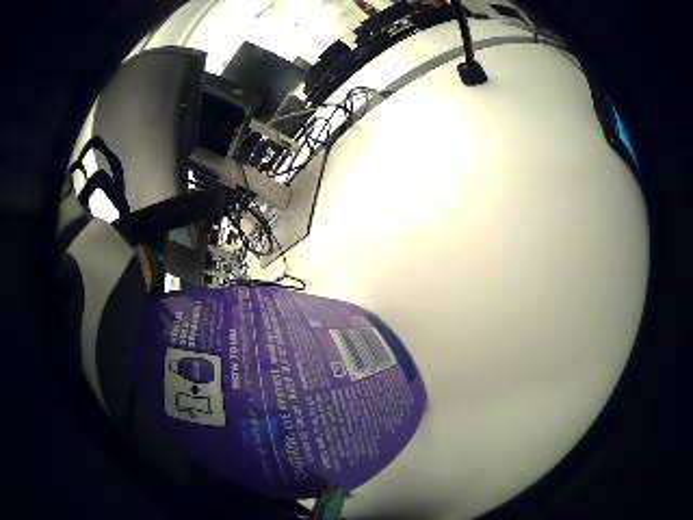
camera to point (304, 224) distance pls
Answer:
It's roughly 25.4 centimetres from the lens.
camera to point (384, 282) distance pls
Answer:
It's roughly 13.0 centimetres from the lens.
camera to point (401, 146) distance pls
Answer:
It's roughly 16.4 centimetres from the lens.
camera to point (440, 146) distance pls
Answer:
It's roughly 12.6 centimetres from the lens.
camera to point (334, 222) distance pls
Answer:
It's roughly 21.0 centimetres from the lens.
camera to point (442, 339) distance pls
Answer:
It's roughly 8.4 centimetres from the lens.
